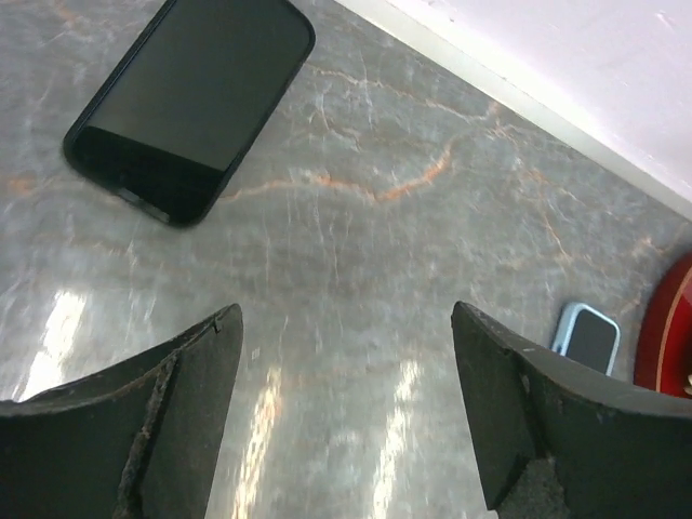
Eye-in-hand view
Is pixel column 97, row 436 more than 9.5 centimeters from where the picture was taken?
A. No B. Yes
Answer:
A.
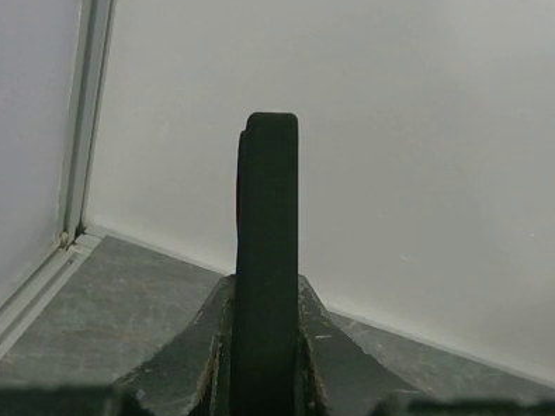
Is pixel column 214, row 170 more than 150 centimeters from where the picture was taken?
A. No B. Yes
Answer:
A.
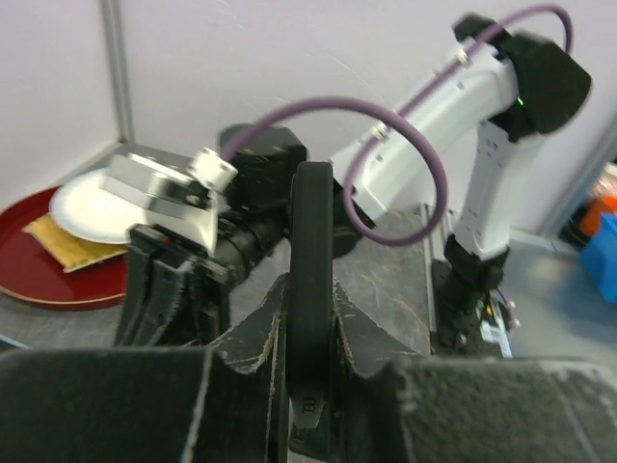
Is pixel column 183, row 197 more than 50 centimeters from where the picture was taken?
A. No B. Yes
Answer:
A.
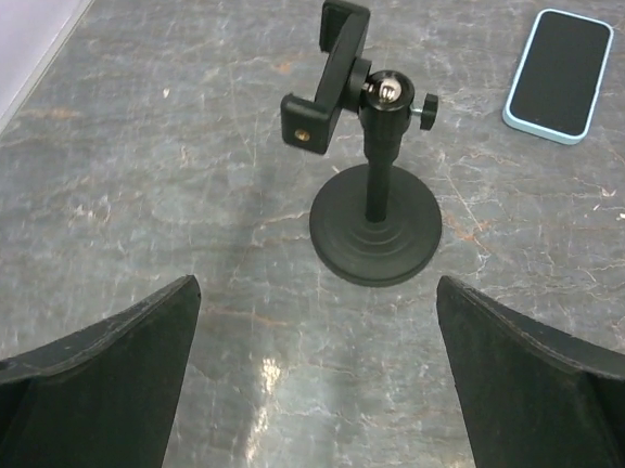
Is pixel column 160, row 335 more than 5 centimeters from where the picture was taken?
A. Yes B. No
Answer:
A.
